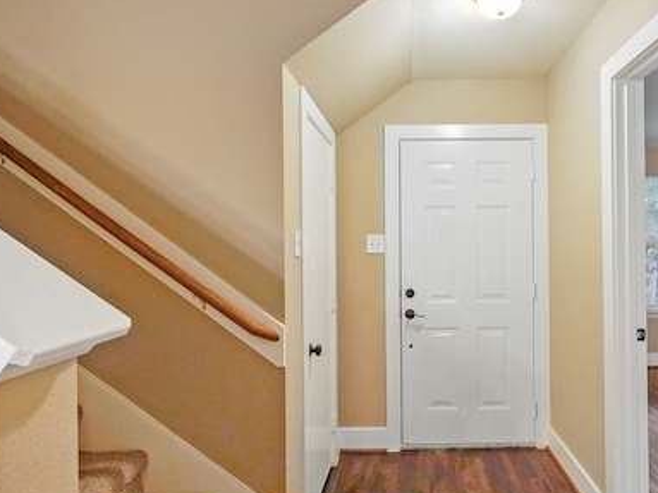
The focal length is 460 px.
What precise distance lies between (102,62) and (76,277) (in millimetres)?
793

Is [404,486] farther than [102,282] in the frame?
Yes

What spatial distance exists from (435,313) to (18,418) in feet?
7.82

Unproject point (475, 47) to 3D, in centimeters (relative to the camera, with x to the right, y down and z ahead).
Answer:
(77, -104, 232)

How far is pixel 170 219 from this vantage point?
1.83 metres

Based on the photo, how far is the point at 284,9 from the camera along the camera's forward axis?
1749mm

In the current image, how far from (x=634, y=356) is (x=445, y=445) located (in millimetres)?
1423

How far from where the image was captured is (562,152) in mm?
2383

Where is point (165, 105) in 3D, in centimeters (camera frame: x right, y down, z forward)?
(-57, -52, 184)

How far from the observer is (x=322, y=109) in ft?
7.80

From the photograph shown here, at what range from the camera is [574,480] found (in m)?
2.16

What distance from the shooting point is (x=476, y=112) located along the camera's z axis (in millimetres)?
2724

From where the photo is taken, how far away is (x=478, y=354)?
2724 mm

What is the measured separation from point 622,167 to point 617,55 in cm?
44

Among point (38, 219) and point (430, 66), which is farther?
point (430, 66)

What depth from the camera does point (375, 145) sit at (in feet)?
9.30

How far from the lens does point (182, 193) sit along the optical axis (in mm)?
1818

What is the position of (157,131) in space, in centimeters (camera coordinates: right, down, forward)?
(-60, -42, 184)

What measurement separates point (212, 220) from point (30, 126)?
75 centimetres

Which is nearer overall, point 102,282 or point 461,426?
point 102,282

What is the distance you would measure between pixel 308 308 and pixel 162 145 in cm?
87

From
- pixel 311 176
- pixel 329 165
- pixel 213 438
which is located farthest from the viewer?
pixel 329 165

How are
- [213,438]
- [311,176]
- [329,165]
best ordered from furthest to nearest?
[329,165] > [311,176] > [213,438]
